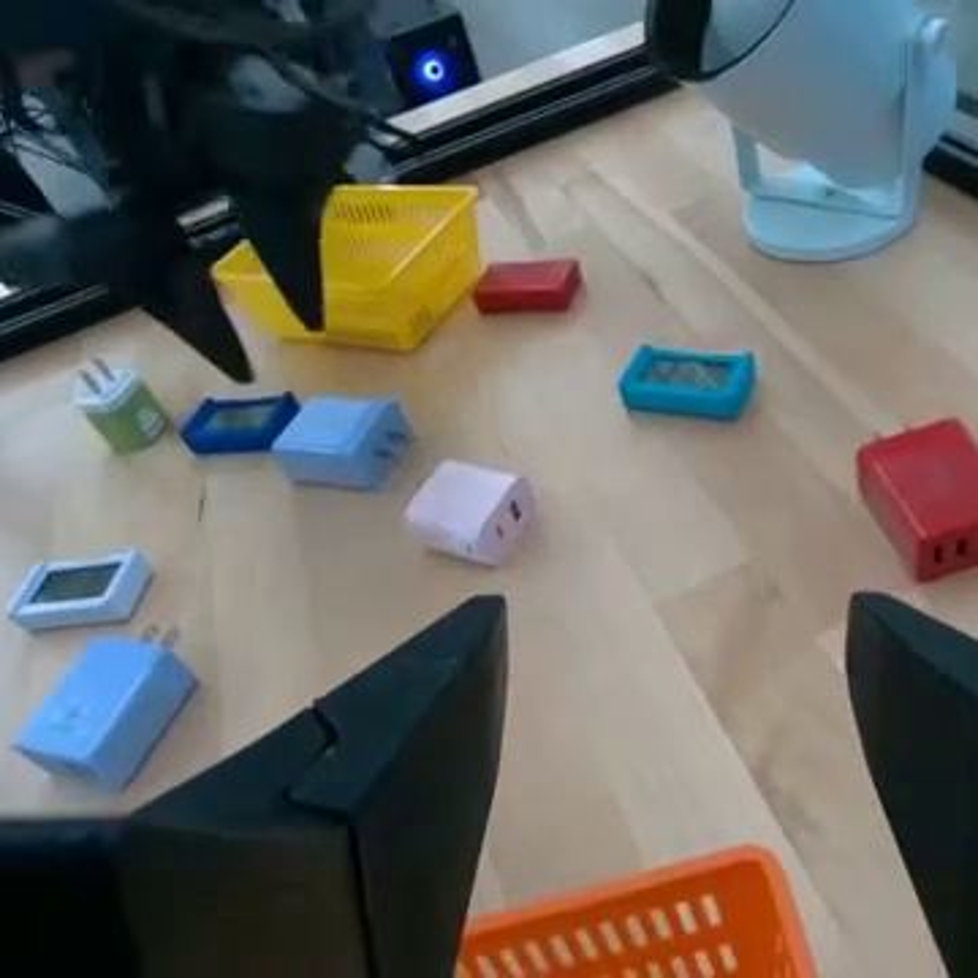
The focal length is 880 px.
Q: how wide the pale blue block at (99,723) is (cm)? A rough figure will do. Just the number.
A: 5
Q: Straight-line distance, the pale blue block at (99,723) to the orange tray at (696,919) (cm)? A rough figure will do. Just the number.
A: 26
Q: Okay, the orange tray at (696,919) versus the pale blue block at (99,723): which one's closer to the camera?
A: orange tray
